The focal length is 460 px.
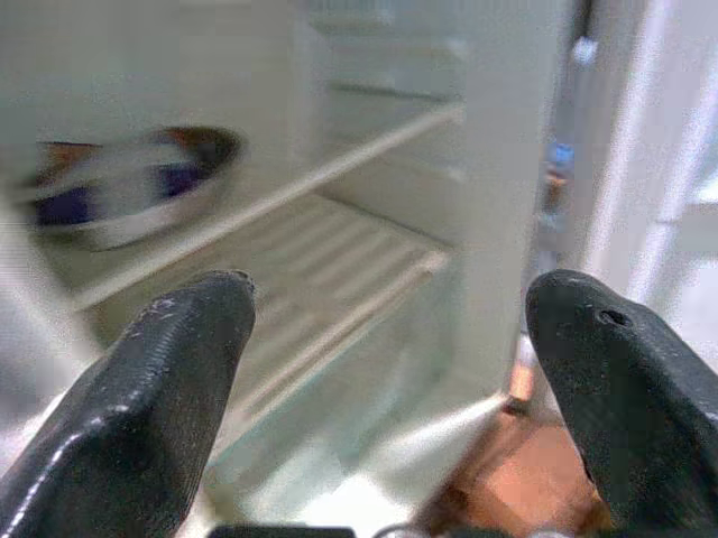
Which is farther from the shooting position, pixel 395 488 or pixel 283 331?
pixel 395 488

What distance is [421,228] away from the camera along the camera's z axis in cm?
57.6

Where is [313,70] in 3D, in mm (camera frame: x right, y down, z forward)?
(-59, -237, 544)

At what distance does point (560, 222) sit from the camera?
46.1 cm

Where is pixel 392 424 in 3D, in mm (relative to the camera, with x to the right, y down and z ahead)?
(39, 205, 607)

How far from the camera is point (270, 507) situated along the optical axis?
484 millimetres

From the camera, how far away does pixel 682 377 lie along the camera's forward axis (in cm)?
6.2

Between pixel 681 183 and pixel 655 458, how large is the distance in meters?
0.328

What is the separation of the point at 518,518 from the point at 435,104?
51.4 cm

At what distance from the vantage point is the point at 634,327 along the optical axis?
0.234 ft

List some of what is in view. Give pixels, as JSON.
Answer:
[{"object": "wire shelves", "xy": [327, 269]}]

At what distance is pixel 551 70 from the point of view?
1.277ft

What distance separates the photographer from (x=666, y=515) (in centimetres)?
6.2

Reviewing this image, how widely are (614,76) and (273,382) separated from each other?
372 mm

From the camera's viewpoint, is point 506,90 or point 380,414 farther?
point 380,414

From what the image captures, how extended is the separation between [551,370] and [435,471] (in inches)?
20.68

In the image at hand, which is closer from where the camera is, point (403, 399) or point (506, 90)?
point (506, 90)

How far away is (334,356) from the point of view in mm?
465
